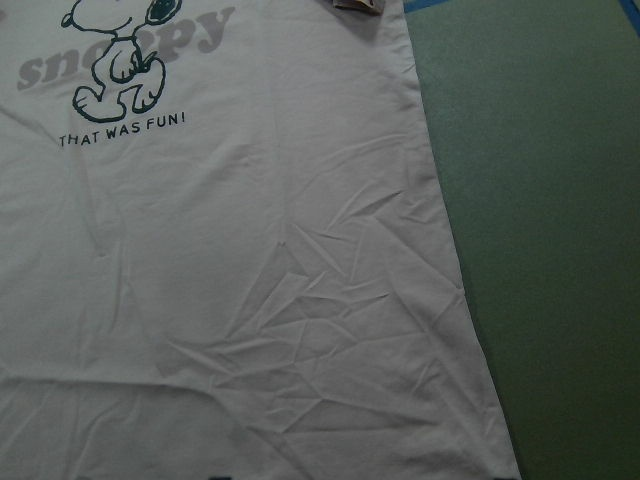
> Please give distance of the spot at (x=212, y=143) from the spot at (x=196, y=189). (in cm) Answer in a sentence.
The vector from the spot at (x=212, y=143) to the spot at (x=196, y=189) has a length of 4.0 centimetres.
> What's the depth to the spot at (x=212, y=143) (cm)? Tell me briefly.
The scene depth at the spot at (x=212, y=143) is 36.3 centimetres.
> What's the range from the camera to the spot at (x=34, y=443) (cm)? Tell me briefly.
The depth of the spot at (x=34, y=443) is 30.8 centimetres.
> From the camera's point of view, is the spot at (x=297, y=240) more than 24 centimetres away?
Yes
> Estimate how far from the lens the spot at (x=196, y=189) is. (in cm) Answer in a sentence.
In this image, the depth of the spot at (x=196, y=189) is roughly 35.2 centimetres.
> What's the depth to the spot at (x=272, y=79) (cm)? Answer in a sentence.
Along the camera's viewing axis, the spot at (x=272, y=79) is 37.5 centimetres out.
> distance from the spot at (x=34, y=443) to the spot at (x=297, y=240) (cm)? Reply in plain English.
Straight-line distance, the spot at (x=34, y=443) to the spot at (x=297, y=240): 22.3 centimetres.
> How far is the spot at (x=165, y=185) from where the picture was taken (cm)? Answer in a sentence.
In camera coordinates, the spot at (x=165, y=185) has a depth of 35.8 centimetres.
